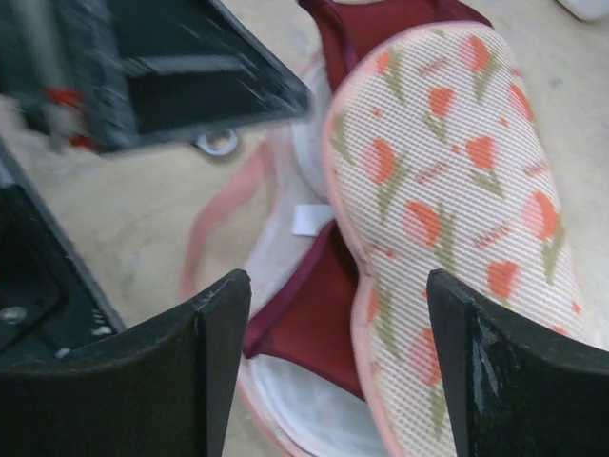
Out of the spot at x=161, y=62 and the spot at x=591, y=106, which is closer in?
The spot at x=161, y=62 is closer.
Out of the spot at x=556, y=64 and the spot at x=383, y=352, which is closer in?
The spot at x=383, y=352 is closer.
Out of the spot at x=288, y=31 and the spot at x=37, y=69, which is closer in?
The spot at x=37, y=69 is closer.
